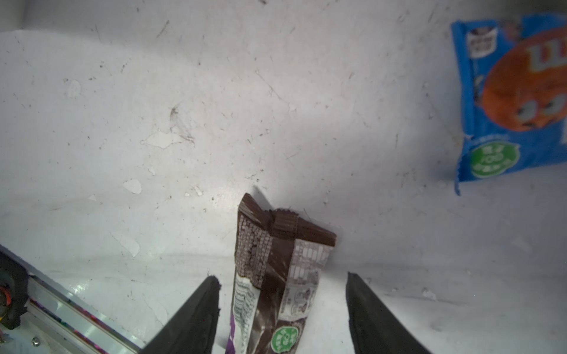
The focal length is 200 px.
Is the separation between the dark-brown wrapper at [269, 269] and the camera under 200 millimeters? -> yes
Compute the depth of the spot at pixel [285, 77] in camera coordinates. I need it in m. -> I'd say 0.110 meters.
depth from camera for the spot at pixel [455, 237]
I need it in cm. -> Estimated at 10.0 centimeters.
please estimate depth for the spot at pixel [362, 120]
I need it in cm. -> Roughly 10.4 centimeters.
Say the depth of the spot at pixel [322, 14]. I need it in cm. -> The camera is 10.1 centimeters from the spot at pixel [322, 14].
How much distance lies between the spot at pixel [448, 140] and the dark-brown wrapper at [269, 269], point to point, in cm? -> approx 10.7 centimeters
